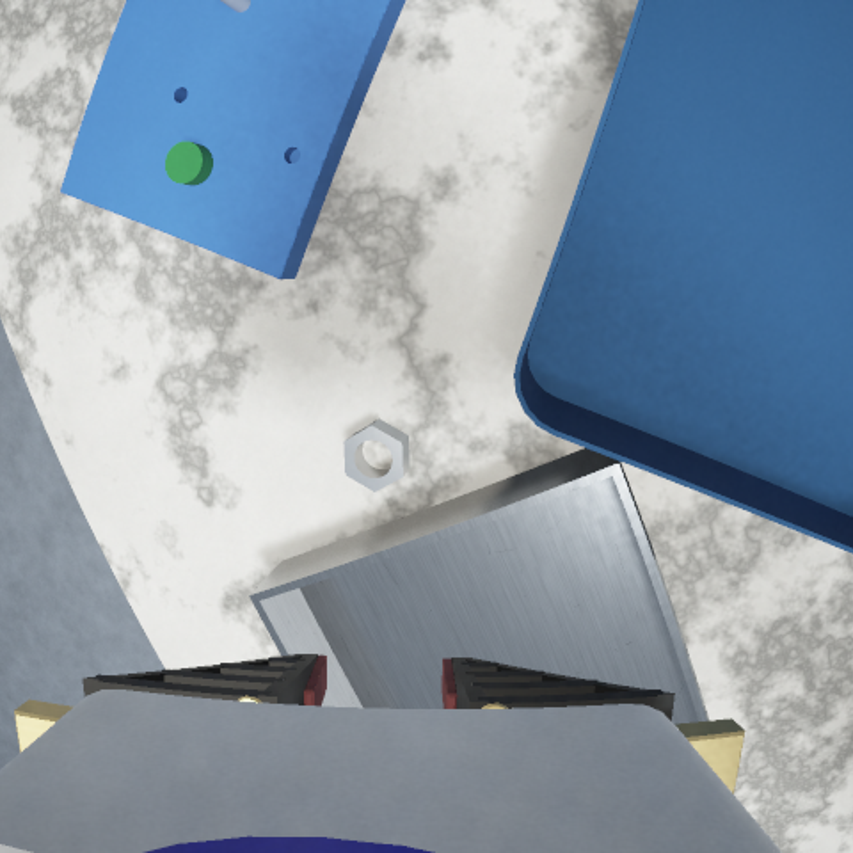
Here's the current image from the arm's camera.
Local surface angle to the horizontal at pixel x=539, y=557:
0°
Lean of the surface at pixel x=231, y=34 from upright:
90°
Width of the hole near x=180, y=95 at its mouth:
0.3 inches
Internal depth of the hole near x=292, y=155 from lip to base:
0.3 inches
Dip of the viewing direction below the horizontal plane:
73°
